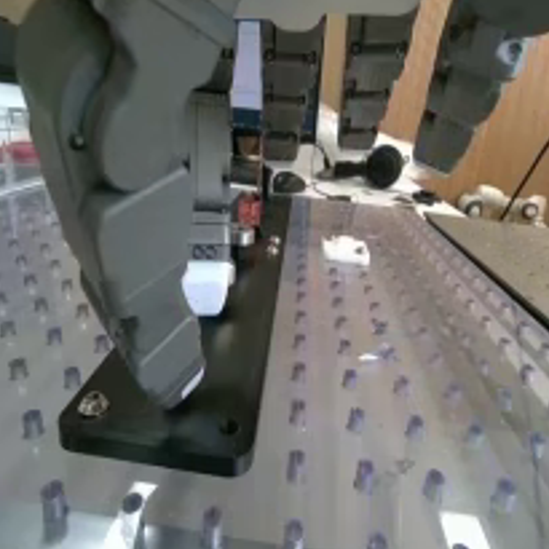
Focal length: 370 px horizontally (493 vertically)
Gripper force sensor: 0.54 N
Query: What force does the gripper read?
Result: The gripper force sensor reads 0.54 N.
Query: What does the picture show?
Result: Grey robotic fingers reach over a black plate on a clear surface dotted with small pegs or holes, with a small white object lying nearby.
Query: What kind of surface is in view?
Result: A shiny, see-through surface with rows of small pegs or holes.
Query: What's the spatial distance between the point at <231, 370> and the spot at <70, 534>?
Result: about 7.4 cm
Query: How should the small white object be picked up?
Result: Gently, with a fingertip pinch.
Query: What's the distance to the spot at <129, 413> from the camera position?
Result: about 13.4 cm
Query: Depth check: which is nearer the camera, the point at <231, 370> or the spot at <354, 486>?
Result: the spot at <354, 486>
